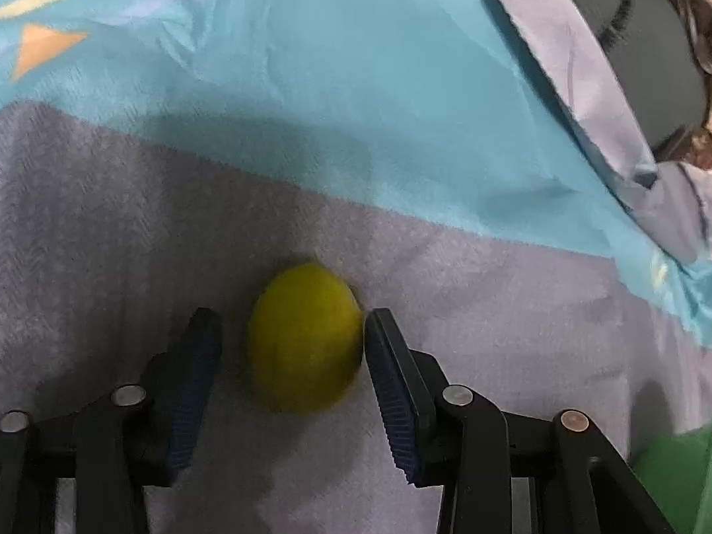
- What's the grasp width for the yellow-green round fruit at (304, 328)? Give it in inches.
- Approximately 1.3 in.
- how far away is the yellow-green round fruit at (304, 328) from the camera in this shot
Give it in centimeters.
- It's 10.6 cm away.
